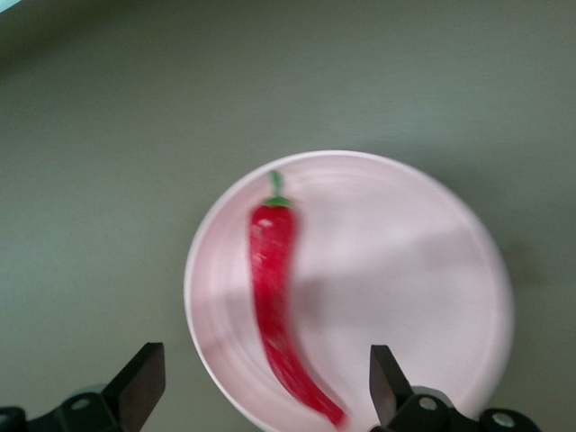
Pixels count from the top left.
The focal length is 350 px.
The in-plane displacement between the gripper axis and the plate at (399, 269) amounts to 8 centimetres to the right and 3 centimetres up.
Depth-wise, along the approach, the plate lies in front of the fingers by 6 centimetres.
In the wrist camera frame, the gripper points at the red chili by going up.
Measured along the approach axis, the fingertips are short of the red chili by 7 centimetres.
